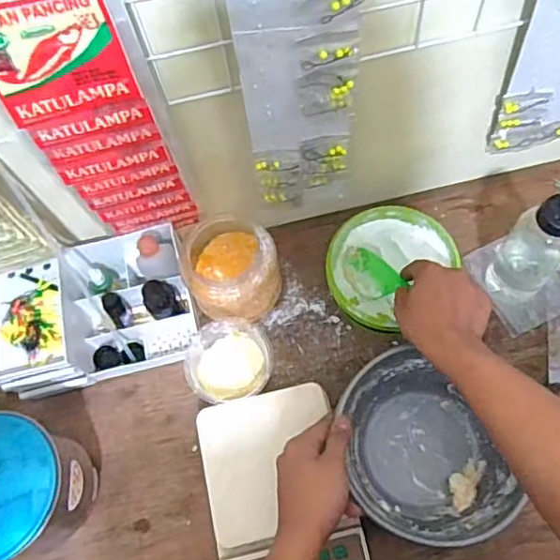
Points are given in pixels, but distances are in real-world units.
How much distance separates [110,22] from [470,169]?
510 mm

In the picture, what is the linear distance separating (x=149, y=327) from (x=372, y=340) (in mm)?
283

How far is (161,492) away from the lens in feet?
2.212

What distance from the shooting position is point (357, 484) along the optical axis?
622 mm

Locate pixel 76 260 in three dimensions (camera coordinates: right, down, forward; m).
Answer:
(-0.241, -0.023, 0.688)

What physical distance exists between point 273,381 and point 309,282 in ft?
0.447

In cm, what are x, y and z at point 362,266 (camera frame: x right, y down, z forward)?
(10.4, -1.7, 72.7)

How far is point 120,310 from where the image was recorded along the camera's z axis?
0.719 metres

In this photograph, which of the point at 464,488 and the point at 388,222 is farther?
the point at 388,222

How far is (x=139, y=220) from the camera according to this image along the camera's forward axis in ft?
2.173

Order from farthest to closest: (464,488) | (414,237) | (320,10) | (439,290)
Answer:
(414,237)
(464,488)
(439,290)
(320,10)

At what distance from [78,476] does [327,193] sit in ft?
1.366

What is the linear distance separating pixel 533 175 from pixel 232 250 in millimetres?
430

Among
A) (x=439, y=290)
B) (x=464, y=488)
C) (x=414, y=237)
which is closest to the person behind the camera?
(x=439, y=290)

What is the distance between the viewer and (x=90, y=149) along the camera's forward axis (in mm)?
500

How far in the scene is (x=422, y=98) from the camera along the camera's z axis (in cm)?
62.3

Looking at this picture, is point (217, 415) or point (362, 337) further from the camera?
point (362, 337)

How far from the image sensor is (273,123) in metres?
0.549

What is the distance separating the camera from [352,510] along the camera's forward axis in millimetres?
556

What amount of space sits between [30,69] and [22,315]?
1.134ft

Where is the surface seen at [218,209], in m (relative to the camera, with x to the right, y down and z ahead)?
(-0.077, -0.087, 0.719)

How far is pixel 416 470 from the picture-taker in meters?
0.666
